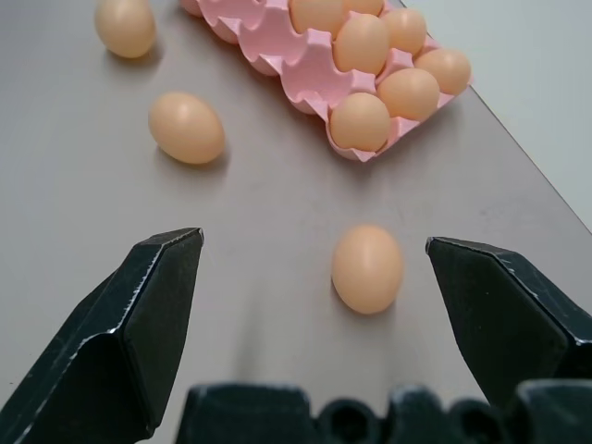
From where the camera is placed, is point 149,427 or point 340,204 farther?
point 340,204

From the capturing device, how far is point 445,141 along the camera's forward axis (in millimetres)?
280

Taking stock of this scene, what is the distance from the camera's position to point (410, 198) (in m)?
0.245

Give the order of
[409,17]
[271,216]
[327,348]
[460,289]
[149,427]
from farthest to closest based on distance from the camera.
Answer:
[409,17] → [271,216] → [327,348] → [460,289] → [149,427]

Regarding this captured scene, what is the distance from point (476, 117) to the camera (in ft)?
0.986

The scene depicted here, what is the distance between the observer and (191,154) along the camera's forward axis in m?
0.215

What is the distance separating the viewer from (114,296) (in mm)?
61

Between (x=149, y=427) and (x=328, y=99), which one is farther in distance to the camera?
(x=328, y=99)

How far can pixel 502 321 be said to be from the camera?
70mm

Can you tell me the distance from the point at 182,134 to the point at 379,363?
0.164 metres

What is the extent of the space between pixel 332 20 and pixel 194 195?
0.538 ft

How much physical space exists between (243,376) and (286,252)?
7.0 centimetres

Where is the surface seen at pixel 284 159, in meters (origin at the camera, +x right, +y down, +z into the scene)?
(-0.005, -0.041, 0.247)

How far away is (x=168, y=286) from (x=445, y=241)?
67mm

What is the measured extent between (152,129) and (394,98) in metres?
0.156

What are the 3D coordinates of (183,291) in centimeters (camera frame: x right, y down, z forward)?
(-2.5, 1.6, 8.5)

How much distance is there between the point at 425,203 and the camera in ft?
0.803

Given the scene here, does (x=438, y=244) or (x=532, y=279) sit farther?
(x=438, y=244)

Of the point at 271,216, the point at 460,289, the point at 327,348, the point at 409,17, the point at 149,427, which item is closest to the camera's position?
the point at 149,427

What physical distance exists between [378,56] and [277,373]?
0.710ft

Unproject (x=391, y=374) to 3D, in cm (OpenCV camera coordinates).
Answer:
(5.2, 7.9, 18.6)

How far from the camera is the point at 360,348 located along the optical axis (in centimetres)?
19.2

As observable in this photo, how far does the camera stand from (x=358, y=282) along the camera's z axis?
0.184 m
